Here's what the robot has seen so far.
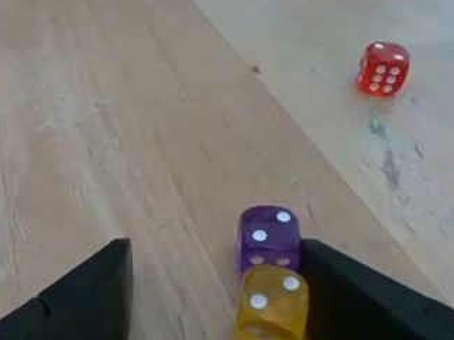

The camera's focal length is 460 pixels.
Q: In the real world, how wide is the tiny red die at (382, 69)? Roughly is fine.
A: The true width of the tiny red die at (382, 69) is 15 mm.
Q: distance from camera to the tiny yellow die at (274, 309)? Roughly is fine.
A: The tiny yellow die at (274, 309) lies at roughly 89 mm from the camera.
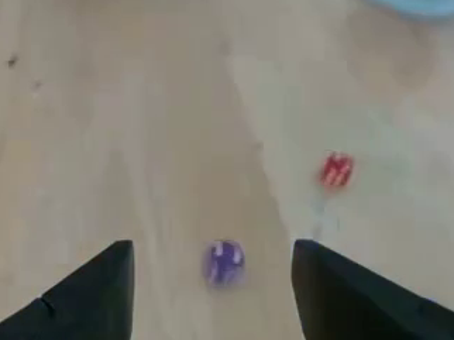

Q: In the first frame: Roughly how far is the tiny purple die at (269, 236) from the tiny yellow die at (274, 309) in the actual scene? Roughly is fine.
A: Between the tiny purple die at (269, 236) and the tiny yellow die at (274, 309), the distance is 18 mm.
